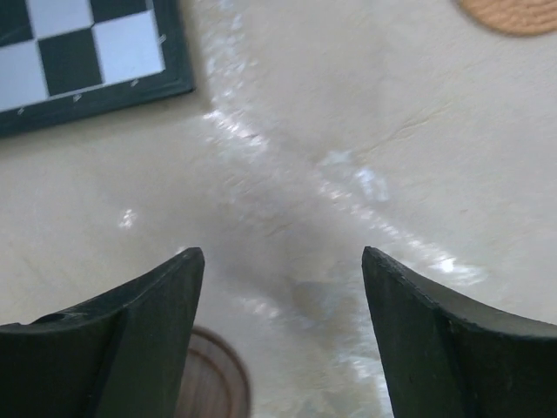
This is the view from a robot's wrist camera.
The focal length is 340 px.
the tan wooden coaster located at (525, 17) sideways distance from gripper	Right: 140 millimetres.
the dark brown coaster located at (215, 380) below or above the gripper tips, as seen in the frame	Below.
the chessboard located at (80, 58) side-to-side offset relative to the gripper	Left: 118 millimetres.
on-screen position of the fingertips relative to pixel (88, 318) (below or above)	Above.
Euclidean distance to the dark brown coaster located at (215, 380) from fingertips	112 millimetres.
